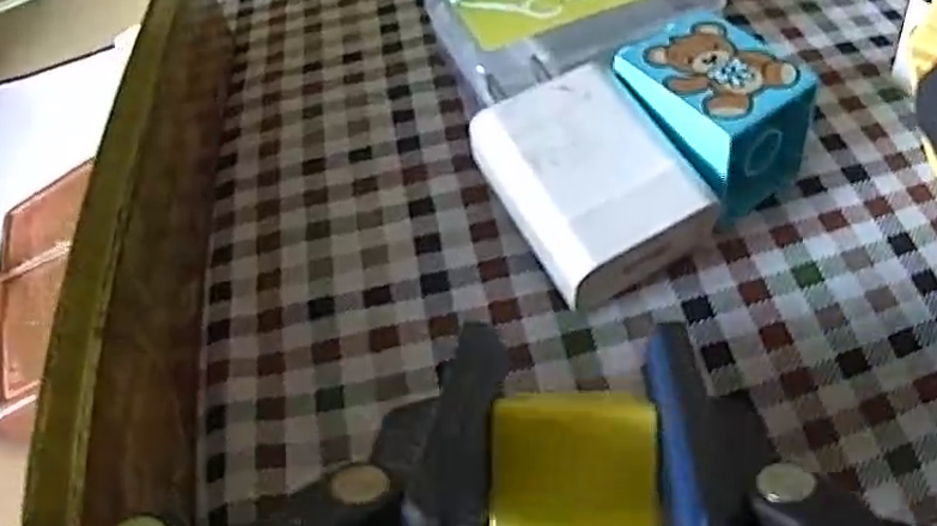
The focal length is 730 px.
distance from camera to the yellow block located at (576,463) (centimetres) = 10
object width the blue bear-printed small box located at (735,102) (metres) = 0.05
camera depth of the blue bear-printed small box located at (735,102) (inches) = 6
